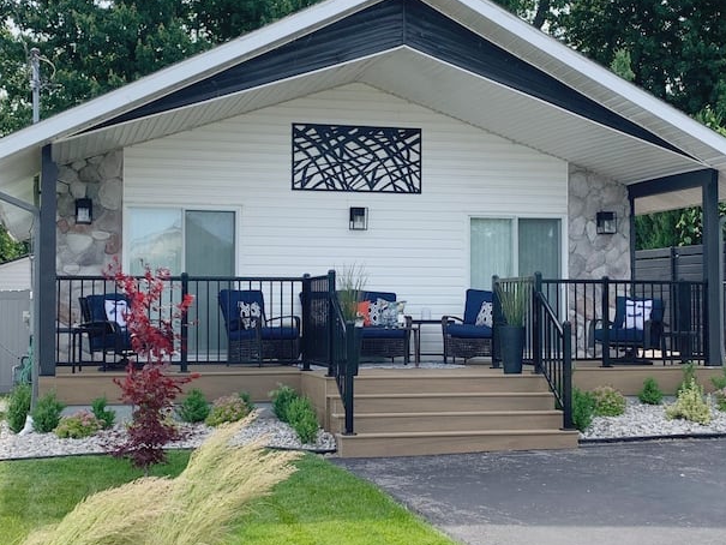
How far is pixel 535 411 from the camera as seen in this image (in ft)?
28.0

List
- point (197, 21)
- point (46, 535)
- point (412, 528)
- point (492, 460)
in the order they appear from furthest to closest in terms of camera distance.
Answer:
point (197, 21) > point (492, 460) > point (412, 528) > point (46, 535)

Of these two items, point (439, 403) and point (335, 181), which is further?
point (335, 181)

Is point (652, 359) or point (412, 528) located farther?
point (652, 359)

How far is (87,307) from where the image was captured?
9376 millimetres

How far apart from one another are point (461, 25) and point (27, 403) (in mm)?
5551

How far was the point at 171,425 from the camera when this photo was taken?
747 cm

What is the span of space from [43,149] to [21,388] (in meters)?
2.29

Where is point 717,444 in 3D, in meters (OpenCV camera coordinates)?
(3.15, 1.53, 8.31)

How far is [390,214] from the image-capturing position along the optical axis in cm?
1105

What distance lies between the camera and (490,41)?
31.2 feet

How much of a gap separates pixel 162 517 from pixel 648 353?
10412mm

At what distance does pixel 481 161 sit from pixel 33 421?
19.0 ft

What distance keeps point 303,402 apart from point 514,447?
189 centimetres

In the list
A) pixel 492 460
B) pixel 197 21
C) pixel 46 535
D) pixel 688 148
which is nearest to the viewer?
pixel 46 535

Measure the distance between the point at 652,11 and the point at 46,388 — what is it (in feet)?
65.5

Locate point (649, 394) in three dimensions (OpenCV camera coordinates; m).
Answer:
(2.95, 1.25, 9.63)

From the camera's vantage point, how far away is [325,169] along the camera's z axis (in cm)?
1086

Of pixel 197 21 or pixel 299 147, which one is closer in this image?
pixel 299 147

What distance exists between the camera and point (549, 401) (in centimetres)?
862

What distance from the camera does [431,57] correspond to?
9.35 meters

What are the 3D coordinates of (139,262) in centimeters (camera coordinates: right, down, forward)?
(-247, -11, 1051)

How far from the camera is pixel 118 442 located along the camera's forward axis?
7.77 metres
